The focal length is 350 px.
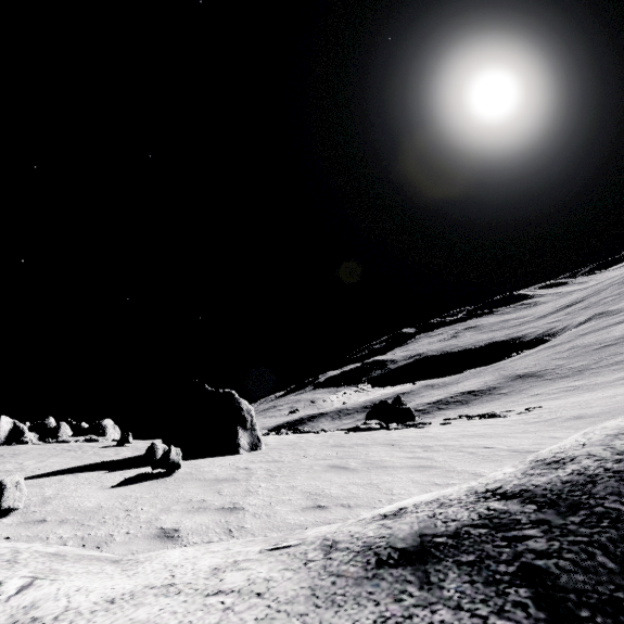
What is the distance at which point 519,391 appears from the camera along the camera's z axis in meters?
51.3

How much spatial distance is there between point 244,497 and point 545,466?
507 centimetres

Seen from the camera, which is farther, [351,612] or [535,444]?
[535,444]

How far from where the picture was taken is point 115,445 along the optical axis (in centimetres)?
1619

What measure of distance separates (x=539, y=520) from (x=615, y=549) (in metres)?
0.37

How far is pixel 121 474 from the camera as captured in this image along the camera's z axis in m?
8.43

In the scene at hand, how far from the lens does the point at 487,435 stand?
37.0 ft

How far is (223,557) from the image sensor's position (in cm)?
238

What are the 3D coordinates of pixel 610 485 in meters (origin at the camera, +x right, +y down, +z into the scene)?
(1.70, 1.00, 1.95)

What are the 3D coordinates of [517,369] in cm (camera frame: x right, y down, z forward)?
(3965, 1140, 6701)

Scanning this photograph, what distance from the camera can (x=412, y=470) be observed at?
711 cm

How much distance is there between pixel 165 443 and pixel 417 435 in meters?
9.08

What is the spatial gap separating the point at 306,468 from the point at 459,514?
6.45 meters

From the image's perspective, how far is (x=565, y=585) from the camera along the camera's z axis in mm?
1521

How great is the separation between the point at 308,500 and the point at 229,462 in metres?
4.91

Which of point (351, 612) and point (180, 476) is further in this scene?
point (180, 476)

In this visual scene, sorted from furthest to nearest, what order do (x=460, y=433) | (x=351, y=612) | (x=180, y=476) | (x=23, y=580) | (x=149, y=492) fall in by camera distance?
(x=460, y=433), (x=180, y=476), (x=149, y=492), (x=23, y=580), (x=351, y=612)

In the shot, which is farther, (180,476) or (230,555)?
(180,476)

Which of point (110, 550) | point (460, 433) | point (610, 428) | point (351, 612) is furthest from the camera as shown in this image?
point (460, 433)

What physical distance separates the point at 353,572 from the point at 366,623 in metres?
0.36

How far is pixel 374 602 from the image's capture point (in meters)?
1.71

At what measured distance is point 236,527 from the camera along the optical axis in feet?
15.1

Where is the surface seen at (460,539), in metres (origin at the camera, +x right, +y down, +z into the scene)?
(0.86, 1.33, 1.99)
